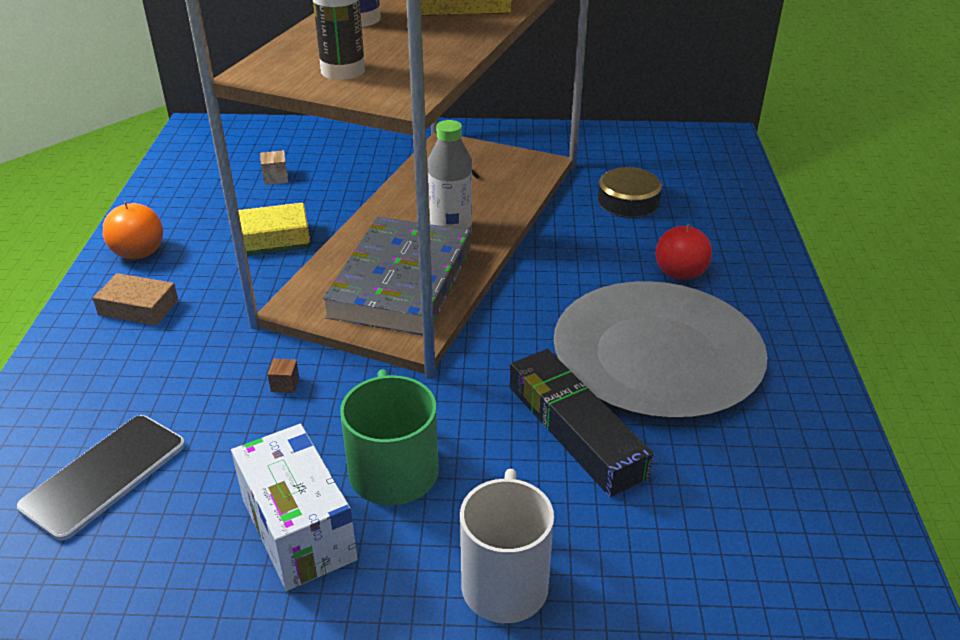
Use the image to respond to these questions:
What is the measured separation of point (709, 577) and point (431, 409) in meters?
0.29

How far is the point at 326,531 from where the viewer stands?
770 mm

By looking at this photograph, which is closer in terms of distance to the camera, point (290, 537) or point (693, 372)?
point (290, 537)

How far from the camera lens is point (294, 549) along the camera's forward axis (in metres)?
0.76

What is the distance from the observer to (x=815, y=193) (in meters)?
2.87

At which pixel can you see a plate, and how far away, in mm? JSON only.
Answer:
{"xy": [661, 349], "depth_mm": 1032}

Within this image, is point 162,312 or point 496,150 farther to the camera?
point 496,150

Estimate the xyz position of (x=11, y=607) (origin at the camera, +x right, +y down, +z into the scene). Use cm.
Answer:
(-39.2, 24.1, 77.6)

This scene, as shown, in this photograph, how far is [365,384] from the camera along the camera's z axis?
0.87 metres

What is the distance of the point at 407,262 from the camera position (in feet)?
3.60

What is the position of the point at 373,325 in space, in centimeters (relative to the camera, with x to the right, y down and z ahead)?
(-12.0, 0.6, 104.8)

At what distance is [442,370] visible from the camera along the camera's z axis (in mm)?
1010

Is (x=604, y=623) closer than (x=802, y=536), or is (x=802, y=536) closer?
(x=604, y=623)

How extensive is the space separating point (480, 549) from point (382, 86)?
44.0 cm

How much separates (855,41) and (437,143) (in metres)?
3.29

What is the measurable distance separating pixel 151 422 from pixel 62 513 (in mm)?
127

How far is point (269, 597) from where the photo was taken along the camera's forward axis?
78.3 centimetres

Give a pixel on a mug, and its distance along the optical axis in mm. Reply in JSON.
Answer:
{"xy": [506, 572], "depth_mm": 722}

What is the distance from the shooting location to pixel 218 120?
0.91 metres
